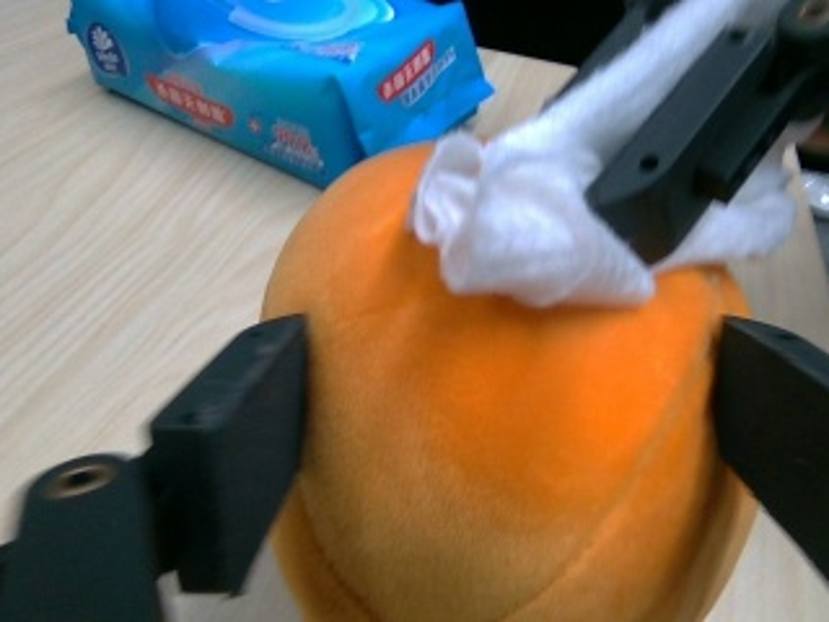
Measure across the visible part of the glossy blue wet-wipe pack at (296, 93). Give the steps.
Actual span ≈ 20.4 cm
Opposite edges: (123, 93), (490, 93)
Span in pixels = 490 - 123 = 367 px
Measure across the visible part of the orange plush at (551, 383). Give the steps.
Actual span ≈ 6.2 cm
Opposite edges: (312, 383), (708, 383)
Span in pixels = 708 - 312 = 396 px
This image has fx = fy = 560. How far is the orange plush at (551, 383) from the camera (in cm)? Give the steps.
Depth = focal length × actual span / span in pixels = 560 × 6.2 / 396 = 8.8 cm
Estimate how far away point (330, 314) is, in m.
0.089
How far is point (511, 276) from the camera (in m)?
0.080
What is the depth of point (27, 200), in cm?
26.0
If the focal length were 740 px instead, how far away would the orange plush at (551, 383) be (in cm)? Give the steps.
Depth = focal length × actual span / span in pixels = 740 × 6.2 / 396 = 11.6 cm
